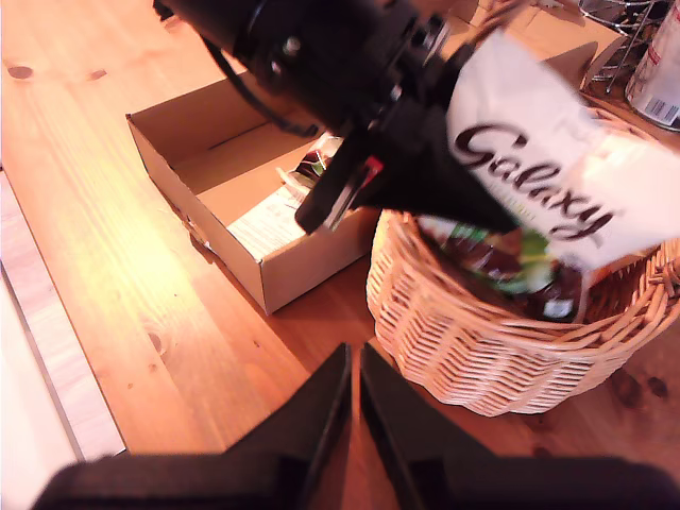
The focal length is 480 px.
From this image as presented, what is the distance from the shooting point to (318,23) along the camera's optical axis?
19.7 centimetres

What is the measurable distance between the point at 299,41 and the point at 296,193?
24.3cm

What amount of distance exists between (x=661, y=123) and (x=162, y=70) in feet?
1.856

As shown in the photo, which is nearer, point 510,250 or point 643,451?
point 510,250

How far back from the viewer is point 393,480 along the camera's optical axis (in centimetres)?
8.4

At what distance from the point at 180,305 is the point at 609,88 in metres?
0.546

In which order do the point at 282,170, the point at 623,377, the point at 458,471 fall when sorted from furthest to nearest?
the point at 282,170, the point at 623,377, the point at 458,471

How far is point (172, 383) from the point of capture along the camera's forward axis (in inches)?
13.07

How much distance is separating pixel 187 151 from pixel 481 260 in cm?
31.6

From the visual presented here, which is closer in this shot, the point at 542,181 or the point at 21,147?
the point at 542,181

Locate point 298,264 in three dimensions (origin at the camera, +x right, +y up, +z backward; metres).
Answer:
(-0.035, -0.005, -0.343)

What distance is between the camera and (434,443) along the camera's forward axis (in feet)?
0.265

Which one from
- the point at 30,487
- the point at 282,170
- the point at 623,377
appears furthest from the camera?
the point at 282,170

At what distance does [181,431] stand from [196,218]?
0.532 ft

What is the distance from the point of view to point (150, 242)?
404mm

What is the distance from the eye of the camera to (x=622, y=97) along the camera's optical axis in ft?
1.880

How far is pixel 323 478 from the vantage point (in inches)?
3.29

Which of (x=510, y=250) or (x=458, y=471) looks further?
(x=510, y=250)

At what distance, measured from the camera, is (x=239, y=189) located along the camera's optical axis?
44.5 centimetres

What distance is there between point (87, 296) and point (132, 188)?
0.117 m

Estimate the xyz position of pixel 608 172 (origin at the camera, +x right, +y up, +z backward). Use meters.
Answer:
(0.109, 0.036, -0.202)

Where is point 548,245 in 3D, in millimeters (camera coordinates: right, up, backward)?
(99, 6, -238)

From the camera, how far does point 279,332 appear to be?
360mm
